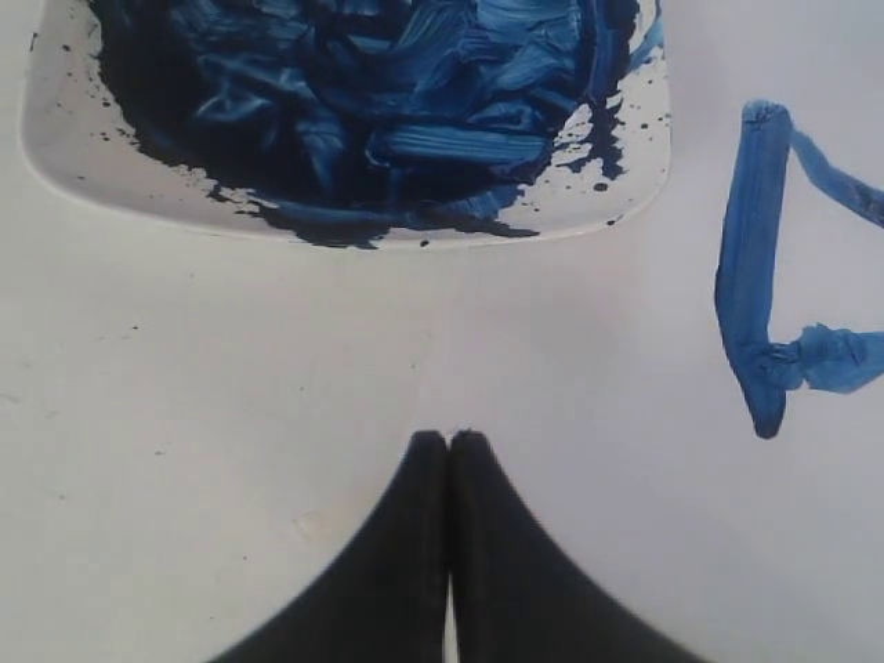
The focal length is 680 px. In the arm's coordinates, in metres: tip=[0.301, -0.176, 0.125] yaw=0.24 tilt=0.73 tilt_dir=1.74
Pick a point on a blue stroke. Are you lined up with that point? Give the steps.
Blue stroke: pixel (830, 359)
Spot straight below the gripper: (422, 521)
Gap right in the image ≈ 0.152 m
Gap up in the image ≈ 0.060 m
Image right, in the arm's axes = (cos(yaw), sin(yaw)) = (cos(0.24), sin(0.24)) = (0.971, 0.238)
Image up, in the arm's axes = (-sin(yaw), cos(yaw)) = (-0.238, 0.971)
Move = gap right · image right + gap up · image up = 0.152 · (0.971, 0.238) + 0.060 · (-0.238, 0.971) = (0.133, 0.094) m
Target = tip + move = (0.301, -0.176) + (0.133, 0.094) = (0.434, -0.082) m
Distance to move = √(0.133² + 0.094²) = 0.163 m
Lined up (within 0.02 m)? 0.163 ≥ 0.02, so no
